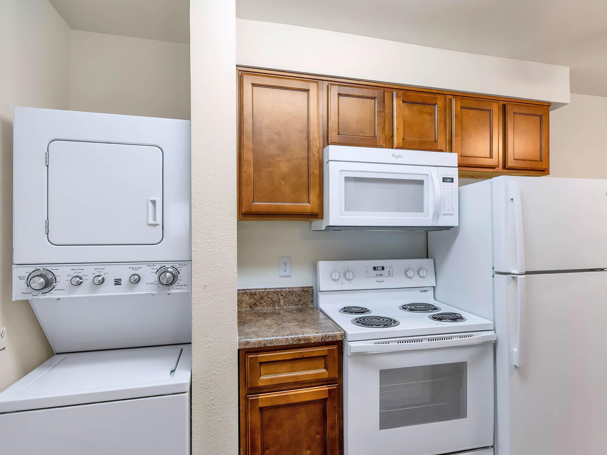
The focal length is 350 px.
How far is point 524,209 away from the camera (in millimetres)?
1739

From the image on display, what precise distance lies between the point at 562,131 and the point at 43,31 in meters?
3.60

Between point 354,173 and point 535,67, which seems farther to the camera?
point 535,67

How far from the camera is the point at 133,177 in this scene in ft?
4.98

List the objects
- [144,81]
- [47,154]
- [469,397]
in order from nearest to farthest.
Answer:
[47,154]
[469,397]
[144,81]

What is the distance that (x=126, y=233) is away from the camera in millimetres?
1508

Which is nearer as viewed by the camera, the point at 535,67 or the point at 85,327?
the point at 85,327

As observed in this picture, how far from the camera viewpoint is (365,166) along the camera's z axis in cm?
197

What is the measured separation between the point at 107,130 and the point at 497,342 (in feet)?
6.83

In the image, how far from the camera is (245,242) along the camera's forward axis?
7.51 ft

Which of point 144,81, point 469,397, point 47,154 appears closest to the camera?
point 47,154

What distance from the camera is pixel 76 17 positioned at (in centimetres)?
200

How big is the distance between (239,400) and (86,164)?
1.19m

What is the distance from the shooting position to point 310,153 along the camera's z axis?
2.00 metres

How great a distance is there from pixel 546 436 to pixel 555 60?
7.68ft

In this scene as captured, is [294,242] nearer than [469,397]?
No

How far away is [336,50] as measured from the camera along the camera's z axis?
2.07 m

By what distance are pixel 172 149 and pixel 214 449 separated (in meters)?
1.26

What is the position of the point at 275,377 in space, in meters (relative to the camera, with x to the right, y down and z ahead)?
(-0.12, 0.69, 1.61)

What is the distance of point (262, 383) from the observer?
159cm

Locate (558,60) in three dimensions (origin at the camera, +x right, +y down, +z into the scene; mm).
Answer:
(1743, -1134, 2351)

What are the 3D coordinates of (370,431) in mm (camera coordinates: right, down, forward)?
(322, 967, 1628)

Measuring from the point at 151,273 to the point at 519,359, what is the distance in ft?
5.82
